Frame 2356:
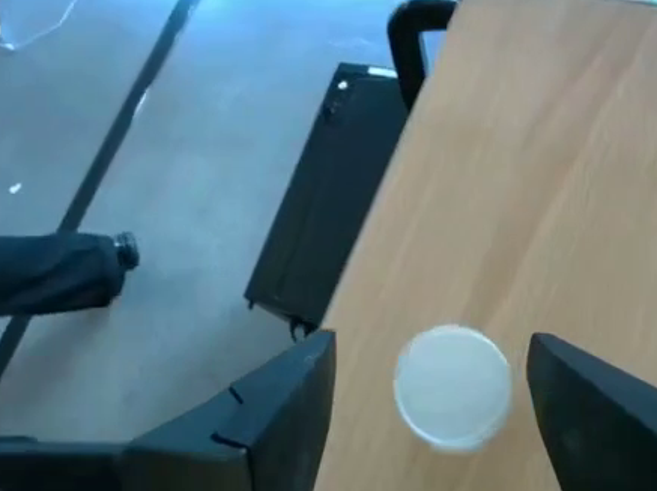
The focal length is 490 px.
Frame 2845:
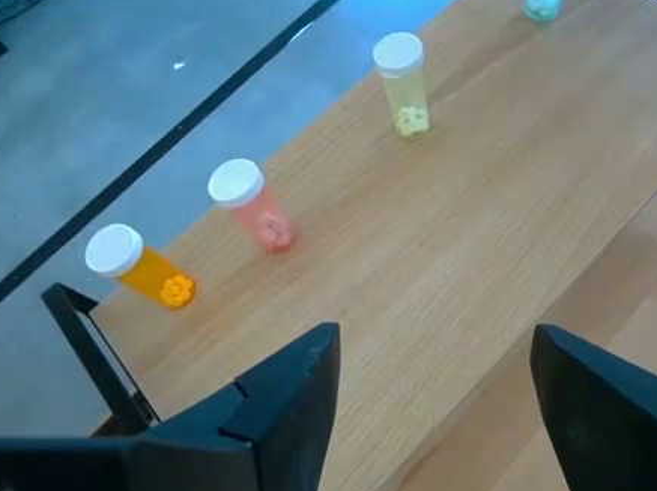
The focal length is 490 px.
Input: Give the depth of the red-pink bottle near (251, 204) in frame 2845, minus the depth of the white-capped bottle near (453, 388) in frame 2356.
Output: 0.138m
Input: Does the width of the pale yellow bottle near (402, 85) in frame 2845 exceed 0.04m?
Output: No
